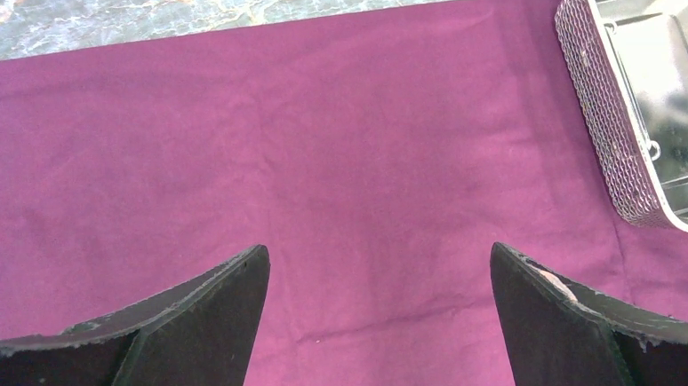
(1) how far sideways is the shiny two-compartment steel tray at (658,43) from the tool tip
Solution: 0.283 metres right.
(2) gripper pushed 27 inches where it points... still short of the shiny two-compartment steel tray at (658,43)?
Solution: No.
